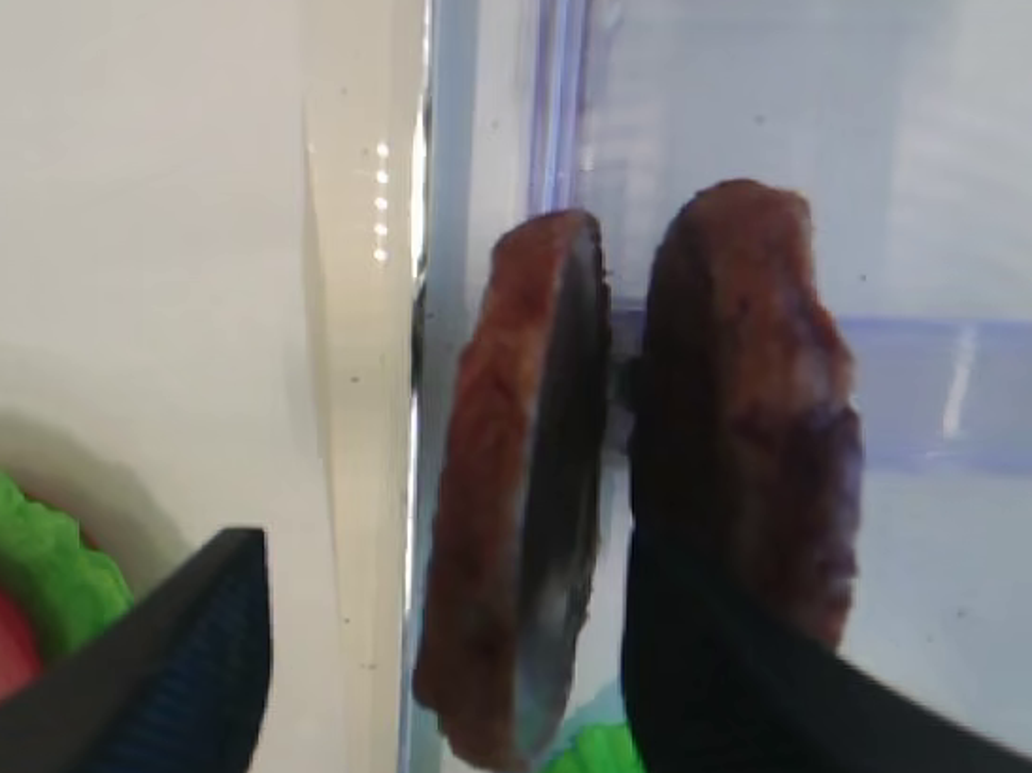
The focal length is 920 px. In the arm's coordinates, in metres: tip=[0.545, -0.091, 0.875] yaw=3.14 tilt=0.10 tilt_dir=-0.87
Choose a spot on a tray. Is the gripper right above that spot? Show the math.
Tray: pixel (949, 400)
Going straight down, the gripper lands at: (445, 587)
Gap right in the image: about 0.106 m
Gap up in the image: about 0.000 m
Image right, in the arm's axes = (cos(yaw), sin(yaw)) = (cos(3.14), sin(3.14)) = (-1.000, 0.002)
Image up, in the arm's axes = (-sin(yaw), cos(yaw)) = (-0.002, -1.000)
Move = gap right * image right + gap up * image up = 0.106 * (-1.000, 0.002) + 0.000 * (-0.002, -1.000) = (-0.106, 0.000) m
New position = tip + move = (0.545, -0.091) + (-0.106, 0.000) = (0.439, -0.091) m
Distance to move = sqrt((-0.106)^2 + 0.000^2) = 0.106 m
Lined up (within 0.02 m)? 0.106 >= 0.02, so no
